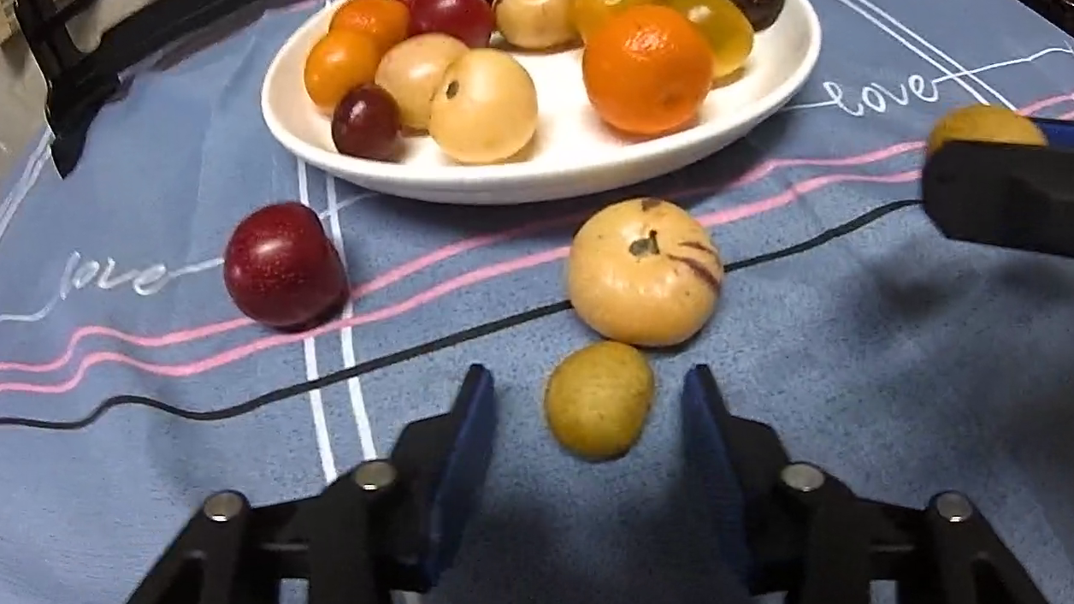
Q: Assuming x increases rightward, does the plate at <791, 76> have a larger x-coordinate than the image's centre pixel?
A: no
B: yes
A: B
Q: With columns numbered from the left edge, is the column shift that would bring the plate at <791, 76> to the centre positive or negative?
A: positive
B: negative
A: B
